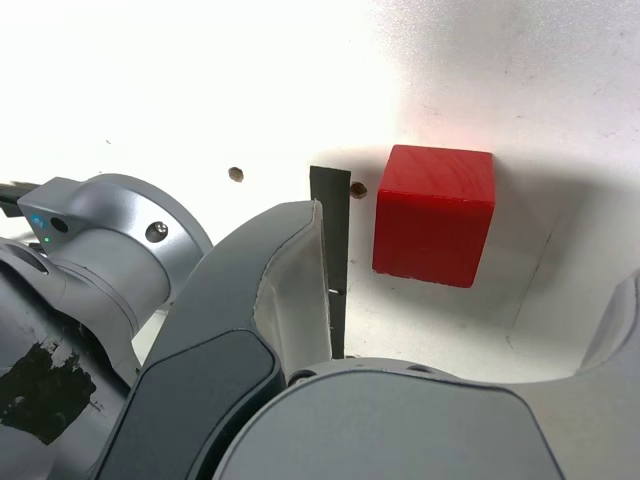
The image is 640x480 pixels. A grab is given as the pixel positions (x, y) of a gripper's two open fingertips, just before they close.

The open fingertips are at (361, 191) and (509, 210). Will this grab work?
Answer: Yes

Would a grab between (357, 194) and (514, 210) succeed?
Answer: Yes

